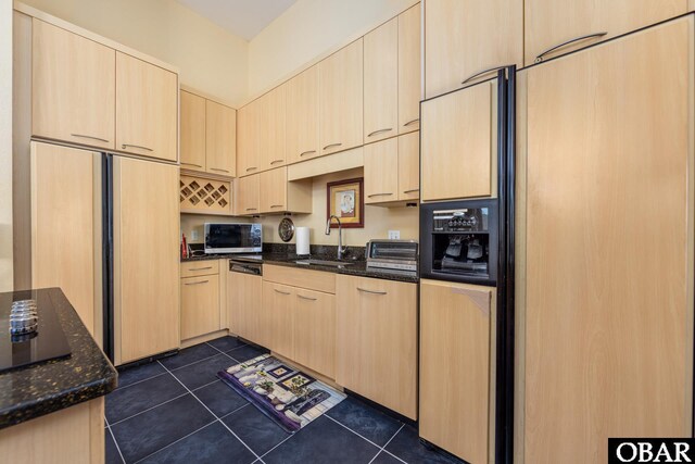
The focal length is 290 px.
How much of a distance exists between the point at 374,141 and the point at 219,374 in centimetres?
207

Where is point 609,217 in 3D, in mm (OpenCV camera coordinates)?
(920, -50, 1019)

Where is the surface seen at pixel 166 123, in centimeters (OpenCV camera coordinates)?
(-156, -94, 250)

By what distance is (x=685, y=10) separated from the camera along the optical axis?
0.92m

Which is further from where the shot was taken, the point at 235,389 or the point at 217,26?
the point at 217,26

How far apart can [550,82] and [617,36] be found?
21 centimetres

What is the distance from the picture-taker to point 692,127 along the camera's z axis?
0.89 meters

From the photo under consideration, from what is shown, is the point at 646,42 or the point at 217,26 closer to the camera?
the point at 646,42

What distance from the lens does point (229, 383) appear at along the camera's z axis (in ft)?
6.83

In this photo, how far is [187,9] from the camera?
315 centimetres

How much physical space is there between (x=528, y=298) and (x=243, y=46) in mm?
4205

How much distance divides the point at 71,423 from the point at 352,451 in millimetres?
1361

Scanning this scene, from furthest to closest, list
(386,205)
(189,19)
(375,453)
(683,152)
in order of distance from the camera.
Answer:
(189,19)
(386,205)
(375,453)
(683,152)

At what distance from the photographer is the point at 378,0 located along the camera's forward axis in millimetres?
2438

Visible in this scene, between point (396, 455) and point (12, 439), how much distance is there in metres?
1.50

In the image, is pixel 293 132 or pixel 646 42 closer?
pixel 646 42

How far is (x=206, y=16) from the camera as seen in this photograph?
327 centimetres

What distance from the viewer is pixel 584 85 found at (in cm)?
106

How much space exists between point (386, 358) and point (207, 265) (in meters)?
2.05

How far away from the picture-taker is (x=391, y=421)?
171 cm

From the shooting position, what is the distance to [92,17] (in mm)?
2586

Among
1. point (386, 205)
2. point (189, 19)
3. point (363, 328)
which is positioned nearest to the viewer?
point (363, 328)

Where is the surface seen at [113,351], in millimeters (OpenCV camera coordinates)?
(-1780, 908, 2207)
